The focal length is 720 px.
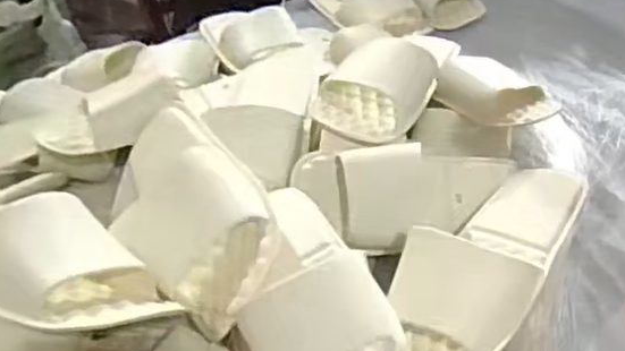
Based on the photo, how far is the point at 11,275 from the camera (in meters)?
0.55

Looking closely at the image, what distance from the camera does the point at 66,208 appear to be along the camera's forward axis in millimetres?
609

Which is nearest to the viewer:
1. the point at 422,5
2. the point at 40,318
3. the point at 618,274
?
the point at 40,318

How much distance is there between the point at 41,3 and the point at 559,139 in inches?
33.21

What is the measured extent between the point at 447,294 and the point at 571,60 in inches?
17.32

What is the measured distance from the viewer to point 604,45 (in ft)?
2.92

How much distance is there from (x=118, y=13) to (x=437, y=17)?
1.85m

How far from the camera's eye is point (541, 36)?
0.93 m

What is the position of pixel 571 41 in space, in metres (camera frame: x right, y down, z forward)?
(0.344, -0.181, 0.911)

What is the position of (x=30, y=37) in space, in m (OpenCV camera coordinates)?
(-0.399, -0.204, 1.201)

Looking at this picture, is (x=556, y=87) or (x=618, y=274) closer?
(x=618, y=274)

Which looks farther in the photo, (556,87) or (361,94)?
(556,87)

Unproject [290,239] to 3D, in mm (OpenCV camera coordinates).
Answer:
(-13, 51, 596)

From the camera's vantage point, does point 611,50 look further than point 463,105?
Yes

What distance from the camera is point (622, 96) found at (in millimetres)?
799

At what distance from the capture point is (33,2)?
3.963ft

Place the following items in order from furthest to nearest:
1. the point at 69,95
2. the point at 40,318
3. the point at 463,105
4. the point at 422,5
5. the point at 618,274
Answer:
the point at 422,5
the point at 69,95
the point at 463,105
the point at 618,274
the point at 40,318

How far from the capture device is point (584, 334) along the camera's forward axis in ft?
1.88

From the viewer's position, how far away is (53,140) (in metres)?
0.78

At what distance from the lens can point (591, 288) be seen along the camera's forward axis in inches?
23.62

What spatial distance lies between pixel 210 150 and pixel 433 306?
0.23 metres

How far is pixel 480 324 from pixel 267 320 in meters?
0.17

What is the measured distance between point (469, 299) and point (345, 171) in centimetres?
16.0
